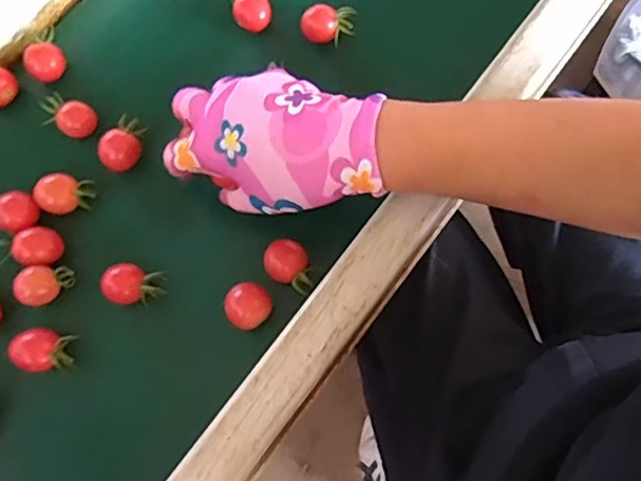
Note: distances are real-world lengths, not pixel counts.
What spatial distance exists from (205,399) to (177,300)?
0.074 meters

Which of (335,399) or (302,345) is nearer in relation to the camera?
(302,345)

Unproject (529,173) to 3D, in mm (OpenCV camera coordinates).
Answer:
(118, -37, 332)

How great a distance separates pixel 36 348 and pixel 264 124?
0.696 feet

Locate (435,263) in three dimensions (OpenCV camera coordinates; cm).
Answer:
(11.1, 2.2, 57.3)

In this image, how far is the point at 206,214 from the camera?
1.522 ft

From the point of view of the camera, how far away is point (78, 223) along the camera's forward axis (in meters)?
0.442

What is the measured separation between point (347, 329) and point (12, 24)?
343 millimetres

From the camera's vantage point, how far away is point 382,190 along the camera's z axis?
0.348 metres

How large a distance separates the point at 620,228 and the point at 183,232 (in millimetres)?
301

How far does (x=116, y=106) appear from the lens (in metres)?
0.471

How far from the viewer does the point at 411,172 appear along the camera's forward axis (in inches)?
13.42

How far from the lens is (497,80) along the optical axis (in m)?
0.397

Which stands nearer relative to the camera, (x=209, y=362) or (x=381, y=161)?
(x=381, y=161)

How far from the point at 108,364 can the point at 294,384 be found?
15.6 centimetres

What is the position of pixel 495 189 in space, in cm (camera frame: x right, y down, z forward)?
(10.1, -2.9, 34.2)

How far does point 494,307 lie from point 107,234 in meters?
0.352

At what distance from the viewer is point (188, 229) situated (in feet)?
1.506

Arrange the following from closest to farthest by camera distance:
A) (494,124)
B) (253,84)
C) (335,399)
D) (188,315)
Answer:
1. (494,124)
2. (253,84)
3. (188,315)
4. (335,399)

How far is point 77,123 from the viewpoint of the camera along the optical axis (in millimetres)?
453

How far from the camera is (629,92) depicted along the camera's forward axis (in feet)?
2.769

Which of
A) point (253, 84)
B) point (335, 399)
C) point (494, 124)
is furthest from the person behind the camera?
point (335, 399)

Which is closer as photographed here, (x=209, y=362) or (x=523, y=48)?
(x=523, y=48)
